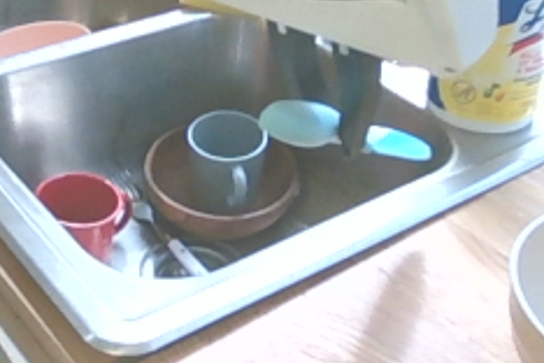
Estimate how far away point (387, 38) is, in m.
0.466
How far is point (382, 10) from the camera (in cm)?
45.6
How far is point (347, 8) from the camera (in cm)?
47.4
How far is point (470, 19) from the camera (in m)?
0.425
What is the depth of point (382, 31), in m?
0.465
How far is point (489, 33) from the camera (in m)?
0.438
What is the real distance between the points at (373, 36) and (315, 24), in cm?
4.0
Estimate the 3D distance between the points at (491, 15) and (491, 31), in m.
0.008
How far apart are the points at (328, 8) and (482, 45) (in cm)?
8.3
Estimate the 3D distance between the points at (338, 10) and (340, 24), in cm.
0.9
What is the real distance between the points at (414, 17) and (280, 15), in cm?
9.5
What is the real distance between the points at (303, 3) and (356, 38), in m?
0.036
